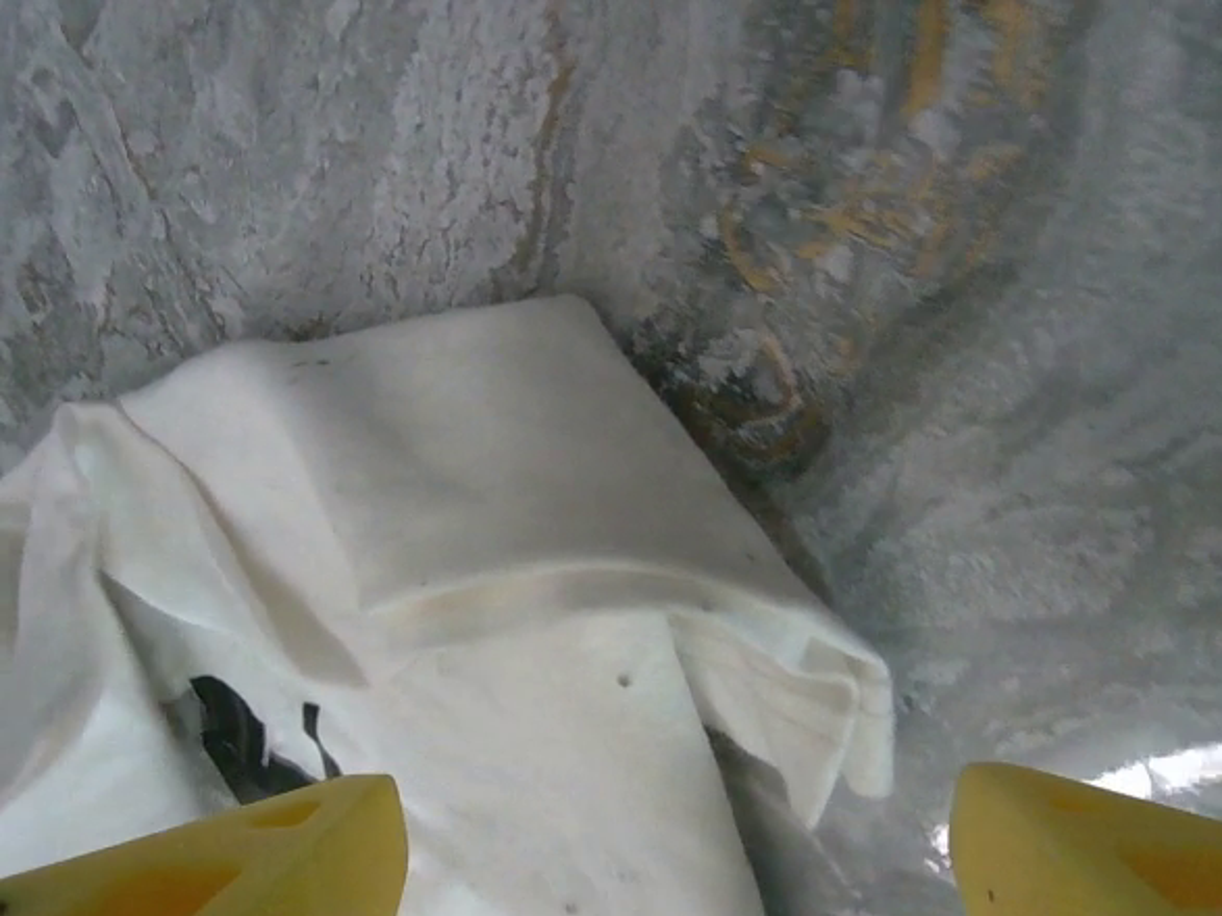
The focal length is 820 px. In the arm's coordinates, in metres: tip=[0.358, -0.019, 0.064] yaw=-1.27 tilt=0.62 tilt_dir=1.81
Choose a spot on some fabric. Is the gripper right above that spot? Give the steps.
Fabric: pixel (431, 552)
Where the gripper would land: (816, 659)
Error right in the image ≈ -0.046 m
Error up in the image ≈ 0.018 m
Image right, in the arm's axes = (cos(yaw), sin(yaw)) = (cos(-1.27), sin(-1.27)) = (0.296, -0.955)
Image up, in the arm's axes = (-sin(yaw), cos(yaw)) = (0.955, 0.296)
Move = error right × image right + error up × image up = -0.046 × (0.296, -0.955) + 0.018 × (0.955, 0.296) = (0.004, 0.049) m
Target = tip + move = (0.358, -0.019) + (0.004, 0.049) = (0.362, 0.030) m
Distance to move = √(0.004² + 0.049²) = 0.049 m
Lined up (within 0.02 m)? 0.049 ≥ 0.02, so no
